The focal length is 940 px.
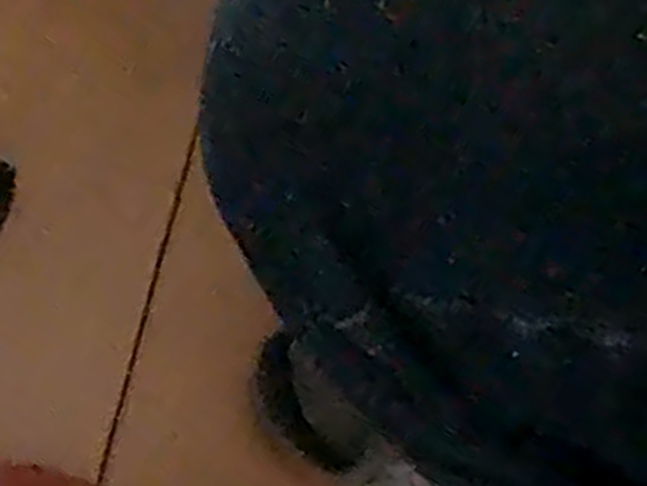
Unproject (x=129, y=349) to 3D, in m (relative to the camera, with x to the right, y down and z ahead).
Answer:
(-0.118, 0.066, 0.576)

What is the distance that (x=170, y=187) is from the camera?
0.626 m

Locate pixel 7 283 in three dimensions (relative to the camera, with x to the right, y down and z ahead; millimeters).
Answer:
(-200, 26, 583)

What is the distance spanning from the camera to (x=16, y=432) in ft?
1.766

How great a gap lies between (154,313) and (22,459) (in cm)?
12.5

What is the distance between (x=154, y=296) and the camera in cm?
59.5

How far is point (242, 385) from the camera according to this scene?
570 millimetres

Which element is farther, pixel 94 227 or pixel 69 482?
pixel 94 227

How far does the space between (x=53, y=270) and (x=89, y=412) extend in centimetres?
10.1

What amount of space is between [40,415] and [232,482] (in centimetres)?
12.1

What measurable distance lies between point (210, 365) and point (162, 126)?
0.173 meters

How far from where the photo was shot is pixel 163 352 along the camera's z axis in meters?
0.574

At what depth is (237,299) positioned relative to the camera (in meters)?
0.592

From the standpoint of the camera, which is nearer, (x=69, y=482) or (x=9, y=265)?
(x=69, y=482)

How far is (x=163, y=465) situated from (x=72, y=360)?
88mm

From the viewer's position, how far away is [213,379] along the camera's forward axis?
1.866ft

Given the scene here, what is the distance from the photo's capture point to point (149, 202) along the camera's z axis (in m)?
0.622

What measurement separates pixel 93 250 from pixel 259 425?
157 mm

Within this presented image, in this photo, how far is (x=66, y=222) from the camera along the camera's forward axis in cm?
60.8

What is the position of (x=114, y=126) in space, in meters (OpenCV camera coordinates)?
(-0.139, -0.080, 0.632)
